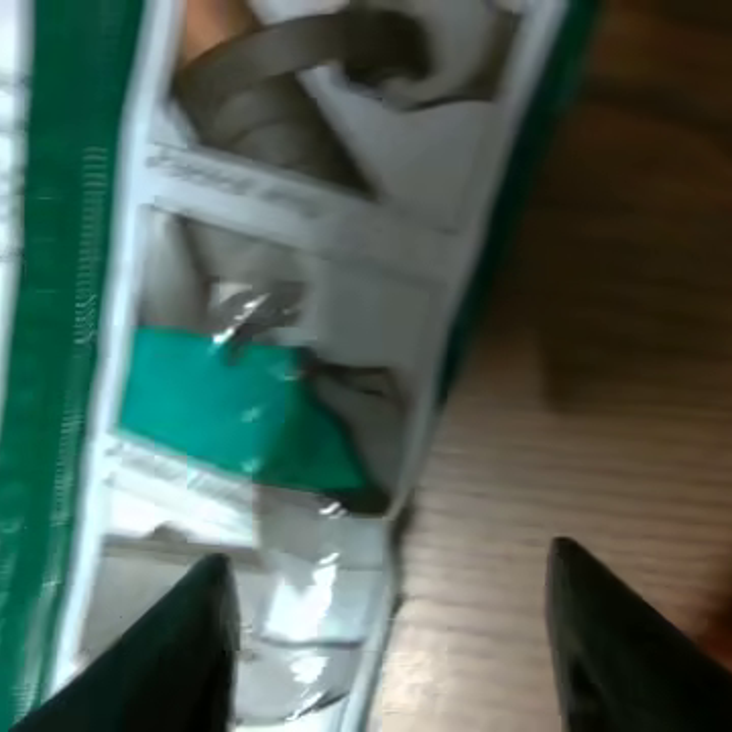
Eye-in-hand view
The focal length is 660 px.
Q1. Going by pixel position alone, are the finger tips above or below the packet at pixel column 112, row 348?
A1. below

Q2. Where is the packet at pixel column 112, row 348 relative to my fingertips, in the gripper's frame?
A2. left by 1.7 inches, up by 1.1 inches, forward by 1.0 inches

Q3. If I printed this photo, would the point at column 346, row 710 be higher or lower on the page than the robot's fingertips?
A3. lower

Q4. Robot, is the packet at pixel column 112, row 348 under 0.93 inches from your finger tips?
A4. no

